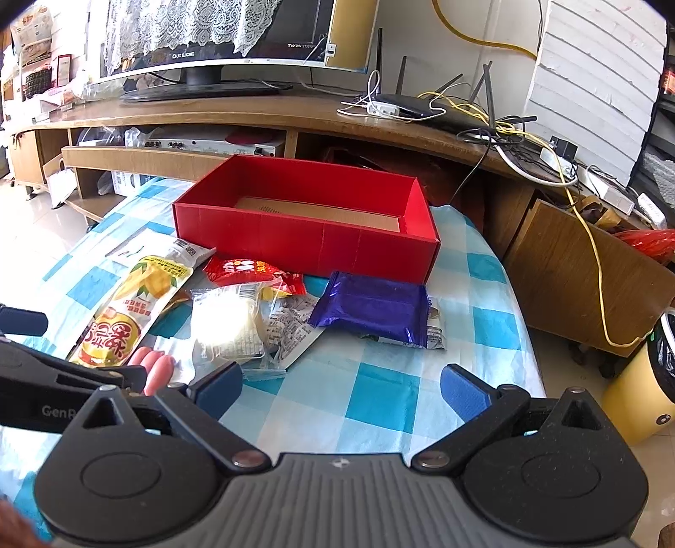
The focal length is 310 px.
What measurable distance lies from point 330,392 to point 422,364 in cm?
8.9

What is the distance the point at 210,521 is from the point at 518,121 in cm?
79.2

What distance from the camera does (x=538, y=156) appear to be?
612mm

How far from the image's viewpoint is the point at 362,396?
0.801ft

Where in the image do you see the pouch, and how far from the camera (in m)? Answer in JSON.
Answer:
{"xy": [127, 312], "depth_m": 0.234}

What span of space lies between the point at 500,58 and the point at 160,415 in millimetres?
929

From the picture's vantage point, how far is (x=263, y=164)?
43.7 cm

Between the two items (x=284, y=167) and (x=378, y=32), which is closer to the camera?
(x=284, y=167)

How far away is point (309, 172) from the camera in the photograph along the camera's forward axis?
440 millimetres

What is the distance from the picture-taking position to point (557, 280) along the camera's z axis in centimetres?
45.6

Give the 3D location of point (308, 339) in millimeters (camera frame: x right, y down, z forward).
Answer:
(-28, 40, 269)

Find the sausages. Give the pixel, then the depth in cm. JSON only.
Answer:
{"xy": [158, 371], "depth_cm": 20.0}

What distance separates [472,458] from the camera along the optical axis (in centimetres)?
5.7

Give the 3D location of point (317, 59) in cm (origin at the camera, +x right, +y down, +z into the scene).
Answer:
(-4.9, -48.8, 52.2)

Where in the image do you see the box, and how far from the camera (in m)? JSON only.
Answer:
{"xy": [304, 236], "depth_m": 0.308}

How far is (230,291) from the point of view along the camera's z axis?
23.8 cm

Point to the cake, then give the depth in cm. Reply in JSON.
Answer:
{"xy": [228, 323], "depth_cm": 21.9}

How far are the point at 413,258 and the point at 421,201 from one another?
0.364 ft

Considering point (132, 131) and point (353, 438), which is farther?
point (132, 131)

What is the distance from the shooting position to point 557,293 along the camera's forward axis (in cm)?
46.8

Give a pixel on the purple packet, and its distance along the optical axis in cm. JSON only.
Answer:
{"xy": [371, 306], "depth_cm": 28.4}

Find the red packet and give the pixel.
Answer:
(249, 270)

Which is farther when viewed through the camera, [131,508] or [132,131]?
[132,131]
